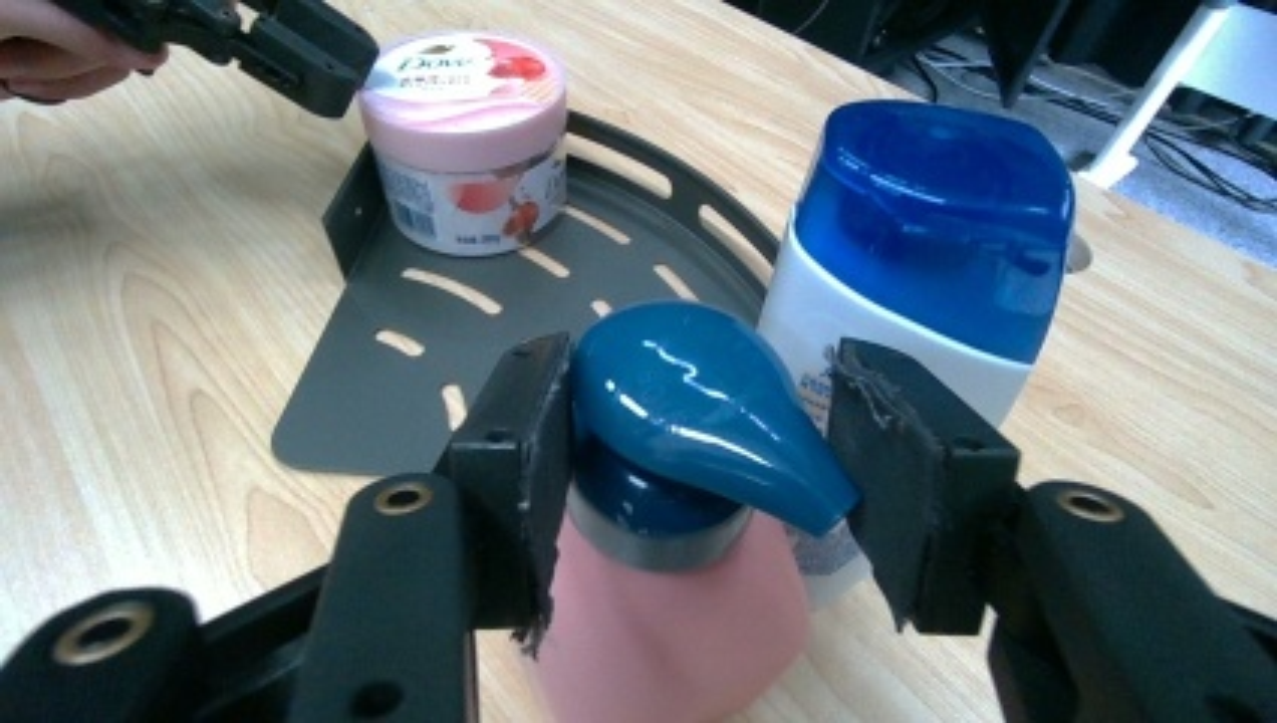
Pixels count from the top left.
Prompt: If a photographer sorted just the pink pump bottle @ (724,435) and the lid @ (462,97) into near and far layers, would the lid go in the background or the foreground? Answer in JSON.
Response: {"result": "the background"}

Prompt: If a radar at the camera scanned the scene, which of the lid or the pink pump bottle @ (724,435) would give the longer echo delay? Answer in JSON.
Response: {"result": "the lid"}

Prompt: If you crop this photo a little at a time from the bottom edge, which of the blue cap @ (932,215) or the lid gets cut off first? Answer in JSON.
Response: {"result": "the blue cap"}

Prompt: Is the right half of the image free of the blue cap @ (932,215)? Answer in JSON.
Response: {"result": "no"}

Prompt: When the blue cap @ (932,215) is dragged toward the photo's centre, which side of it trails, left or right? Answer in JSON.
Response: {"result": "right"}

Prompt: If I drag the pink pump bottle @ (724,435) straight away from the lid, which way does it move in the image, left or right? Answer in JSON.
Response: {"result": "right"}

